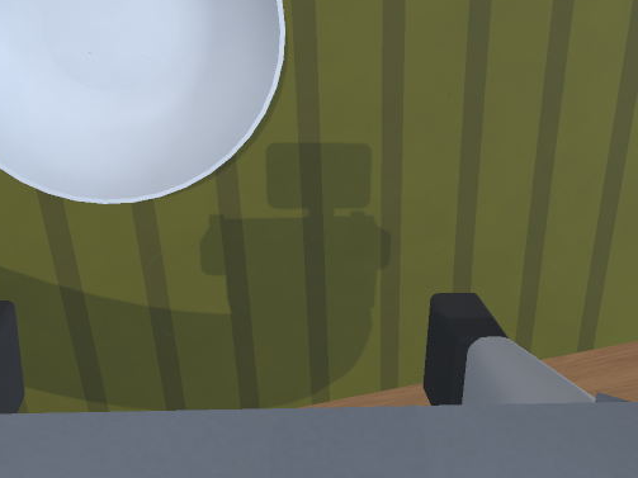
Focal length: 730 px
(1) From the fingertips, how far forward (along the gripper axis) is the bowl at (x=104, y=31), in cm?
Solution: 32.3
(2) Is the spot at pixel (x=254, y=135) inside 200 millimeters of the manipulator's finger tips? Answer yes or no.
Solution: no
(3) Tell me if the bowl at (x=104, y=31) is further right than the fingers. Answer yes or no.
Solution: no
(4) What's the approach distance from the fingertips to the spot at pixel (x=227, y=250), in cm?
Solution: 36.0
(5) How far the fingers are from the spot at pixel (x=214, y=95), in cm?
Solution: 32.4
